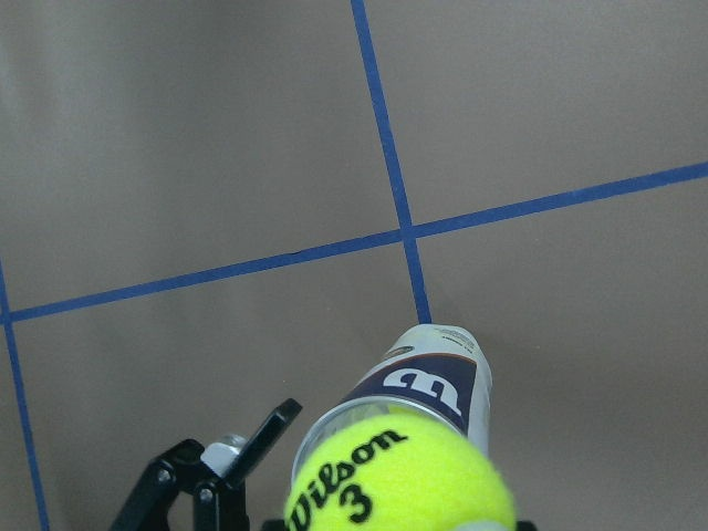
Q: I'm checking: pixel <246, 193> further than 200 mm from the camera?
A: Yes
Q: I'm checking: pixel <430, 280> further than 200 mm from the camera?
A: Yes
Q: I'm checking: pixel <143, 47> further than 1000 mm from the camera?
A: No
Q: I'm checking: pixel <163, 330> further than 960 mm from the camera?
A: No
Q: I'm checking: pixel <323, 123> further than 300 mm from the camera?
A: Yes
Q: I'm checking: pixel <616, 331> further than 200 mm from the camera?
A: Yes
